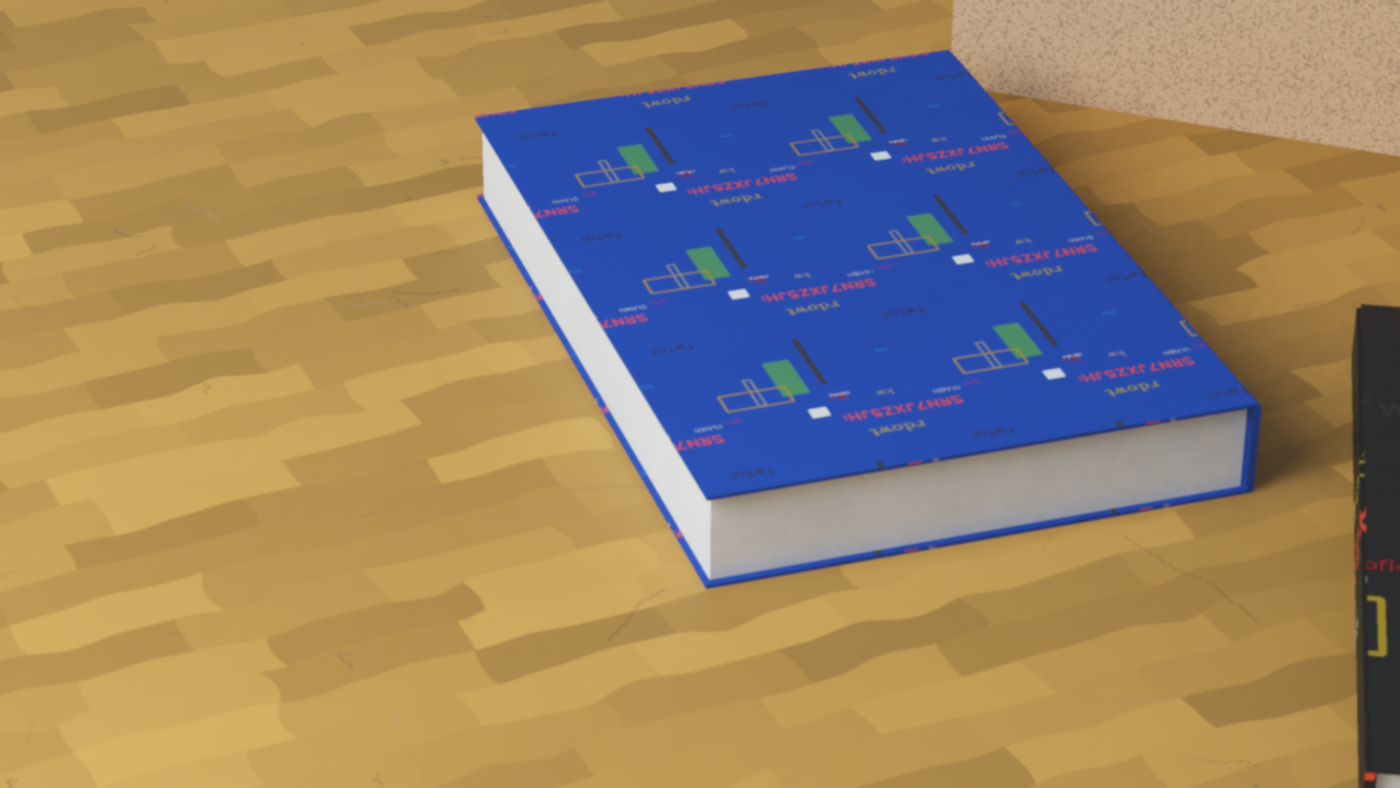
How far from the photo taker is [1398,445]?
2.837ft

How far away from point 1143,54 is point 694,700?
0.985 feet

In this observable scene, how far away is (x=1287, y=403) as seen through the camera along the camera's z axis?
0.909 metres

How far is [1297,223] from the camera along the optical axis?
0.987m

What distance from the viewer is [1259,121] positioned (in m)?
1.029

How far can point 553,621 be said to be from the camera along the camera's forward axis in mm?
829

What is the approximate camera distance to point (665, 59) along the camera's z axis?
1.068 meters

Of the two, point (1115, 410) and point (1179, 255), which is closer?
point (1115, 410)

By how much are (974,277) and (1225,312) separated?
0.074m

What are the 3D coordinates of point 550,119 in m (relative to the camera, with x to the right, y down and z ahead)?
(-0.038, -0.070, 0.983)

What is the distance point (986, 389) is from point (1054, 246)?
7.1 centimetres

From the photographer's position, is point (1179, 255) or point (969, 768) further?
point (1179, 255)

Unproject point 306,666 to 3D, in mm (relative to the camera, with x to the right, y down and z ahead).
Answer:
(-84, 58, 814)

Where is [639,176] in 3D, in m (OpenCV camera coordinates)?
(-0.015, -0.054, 0.956)

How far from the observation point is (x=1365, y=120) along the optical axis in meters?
1.018

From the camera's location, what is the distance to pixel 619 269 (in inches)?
36.01

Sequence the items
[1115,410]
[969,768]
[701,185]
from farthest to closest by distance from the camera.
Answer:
[701,185]
[1115,410]
[969,768]

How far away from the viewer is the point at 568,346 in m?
0.929

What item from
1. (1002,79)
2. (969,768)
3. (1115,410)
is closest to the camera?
(969,768)

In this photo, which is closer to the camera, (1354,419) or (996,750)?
(996,750)

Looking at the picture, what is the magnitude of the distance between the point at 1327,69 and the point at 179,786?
0.397m

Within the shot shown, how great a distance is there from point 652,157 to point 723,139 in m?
0.021

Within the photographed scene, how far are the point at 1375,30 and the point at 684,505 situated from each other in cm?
26.5
